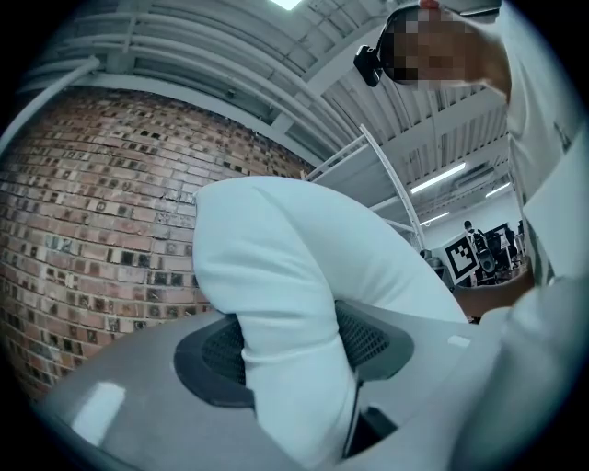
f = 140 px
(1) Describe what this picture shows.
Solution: A fisheye view shows a smooth, bulky white form over a grey surface with dark mesh-like parts, with a brick wall on the left and a person in white wearing a head-mounted device at the upper right.
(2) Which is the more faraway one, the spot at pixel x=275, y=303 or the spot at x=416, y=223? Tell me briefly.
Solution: The spot at x=416, y=223 sits farther back.
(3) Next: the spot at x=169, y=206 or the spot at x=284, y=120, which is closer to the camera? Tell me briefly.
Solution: The spot at x=169, y=206.
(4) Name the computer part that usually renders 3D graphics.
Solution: The graphics processor (GPU).
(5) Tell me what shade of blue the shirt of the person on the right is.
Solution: The shirt is white, not blue.
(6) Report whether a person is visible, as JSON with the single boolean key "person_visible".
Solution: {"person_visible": true}
